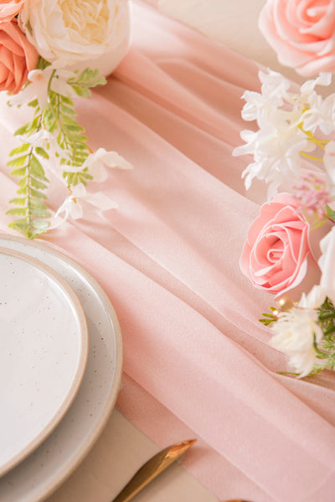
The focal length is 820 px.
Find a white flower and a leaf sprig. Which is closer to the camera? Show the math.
White flower: pixel (300, 332), depth: about 55.7 cm
Leaf sprig: pixel (40, 156), depth: about 82.6 cm
Compare the depths: 55.7 < 82.6
Closer to the camera: white flower
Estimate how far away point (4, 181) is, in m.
0.841
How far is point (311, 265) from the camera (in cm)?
64.6
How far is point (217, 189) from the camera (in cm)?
79.9
